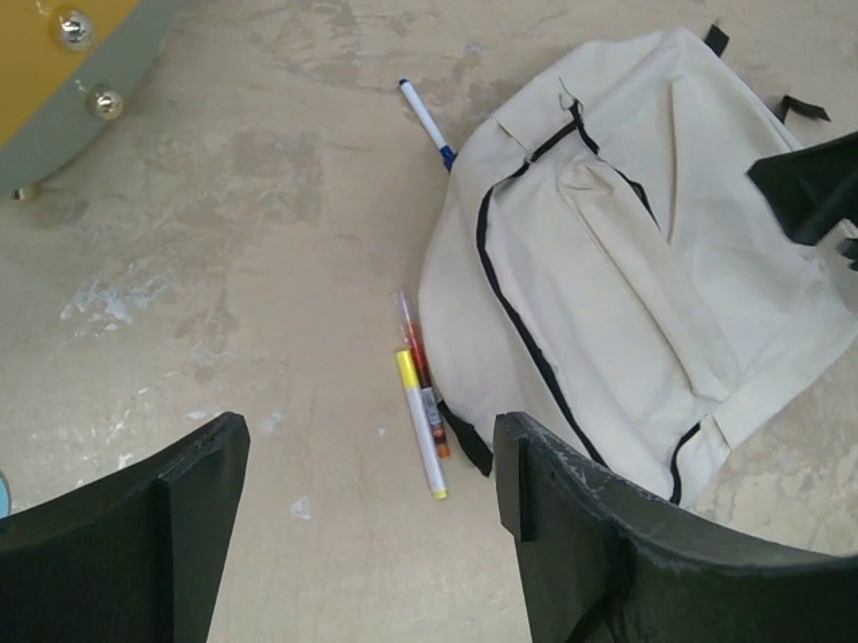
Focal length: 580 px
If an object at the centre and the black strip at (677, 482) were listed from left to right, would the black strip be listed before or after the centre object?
After.
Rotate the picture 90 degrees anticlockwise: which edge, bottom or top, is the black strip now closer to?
Top.
